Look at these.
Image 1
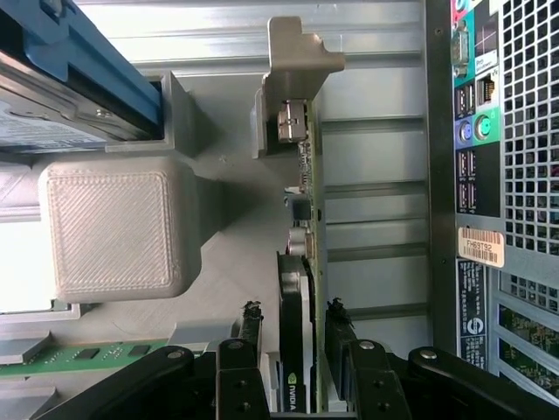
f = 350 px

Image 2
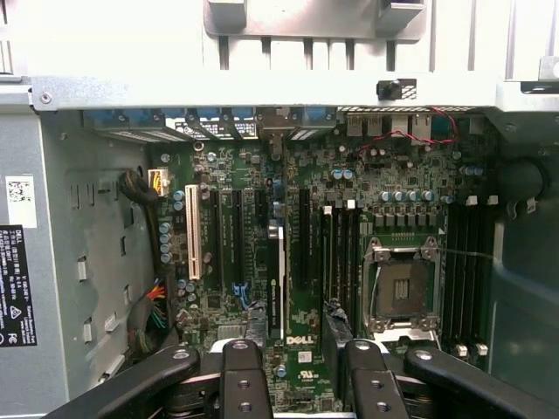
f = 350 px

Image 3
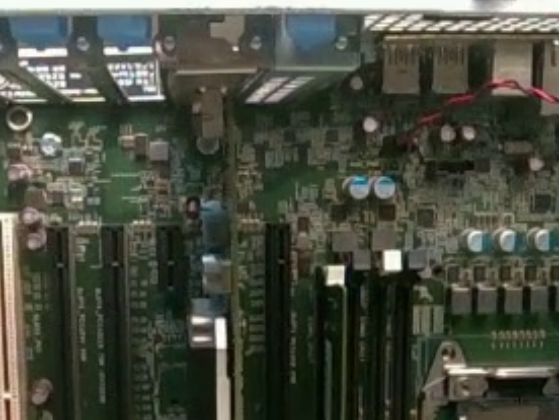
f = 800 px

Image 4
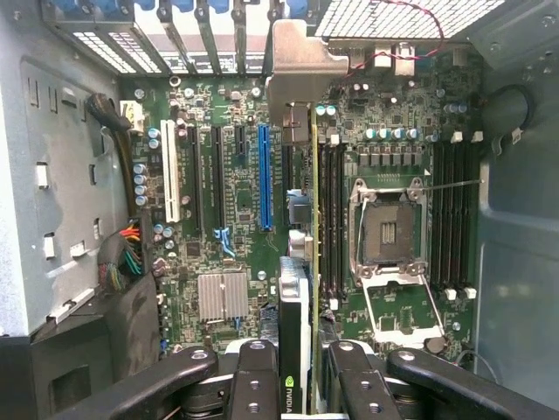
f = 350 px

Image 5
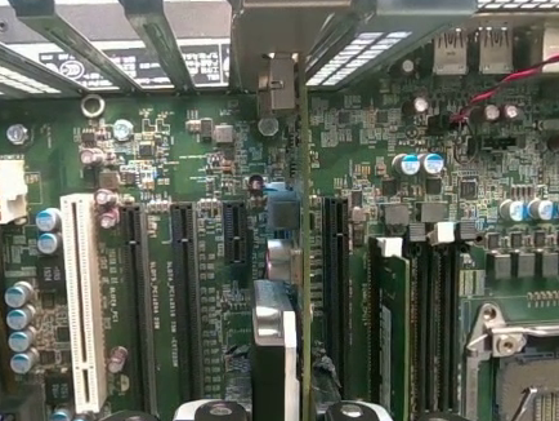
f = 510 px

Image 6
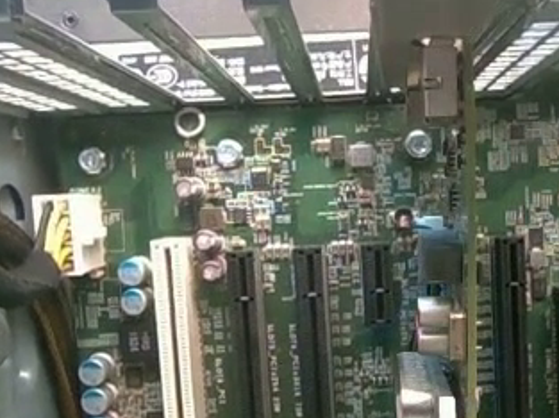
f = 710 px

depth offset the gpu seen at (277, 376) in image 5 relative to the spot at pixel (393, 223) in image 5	-78 mm
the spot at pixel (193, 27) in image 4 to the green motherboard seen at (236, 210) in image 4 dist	155 mm
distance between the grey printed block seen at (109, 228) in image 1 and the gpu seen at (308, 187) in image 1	84 mm
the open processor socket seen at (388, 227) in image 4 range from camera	326 mm
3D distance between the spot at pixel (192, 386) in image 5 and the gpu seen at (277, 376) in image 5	92 mm
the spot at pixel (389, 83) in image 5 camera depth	208 mm
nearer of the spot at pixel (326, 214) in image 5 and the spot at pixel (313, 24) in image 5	The spot at pixel (313, 24) in image 5
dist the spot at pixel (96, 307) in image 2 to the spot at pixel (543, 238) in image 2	342 mm
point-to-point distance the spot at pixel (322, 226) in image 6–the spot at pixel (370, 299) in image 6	27 mm
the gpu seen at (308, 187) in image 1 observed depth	136 mm
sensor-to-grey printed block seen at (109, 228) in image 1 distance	66 mm
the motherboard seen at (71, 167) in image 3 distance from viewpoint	294 mm
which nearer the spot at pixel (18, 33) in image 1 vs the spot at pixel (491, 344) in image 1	The spot at pixel (18, 33) in image 1
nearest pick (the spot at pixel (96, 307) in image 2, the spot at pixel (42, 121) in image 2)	The spot at pixel (42, 121) in image 2
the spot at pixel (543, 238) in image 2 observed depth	280 mm
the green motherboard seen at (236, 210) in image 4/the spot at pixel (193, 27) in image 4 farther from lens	The green motherboard seen at (236, 210) in image 4
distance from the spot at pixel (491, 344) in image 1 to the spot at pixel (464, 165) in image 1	109 mm
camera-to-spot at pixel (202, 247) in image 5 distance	208 mm
